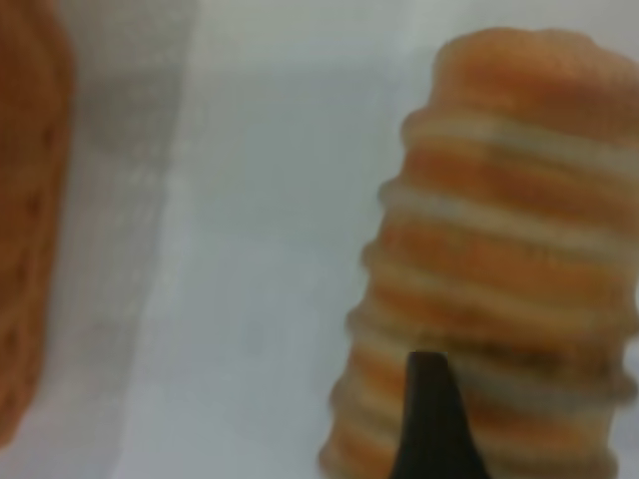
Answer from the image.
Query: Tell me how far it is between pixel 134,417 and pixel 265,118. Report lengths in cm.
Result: 10.0 cm
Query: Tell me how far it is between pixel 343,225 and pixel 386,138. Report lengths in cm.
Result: 2.7 cm
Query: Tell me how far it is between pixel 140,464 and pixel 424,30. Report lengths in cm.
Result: 15.3 cm
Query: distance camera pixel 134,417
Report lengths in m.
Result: 0.189 m
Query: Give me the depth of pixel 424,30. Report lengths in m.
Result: 0.167 m
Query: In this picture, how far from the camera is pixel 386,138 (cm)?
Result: 17.1 cm
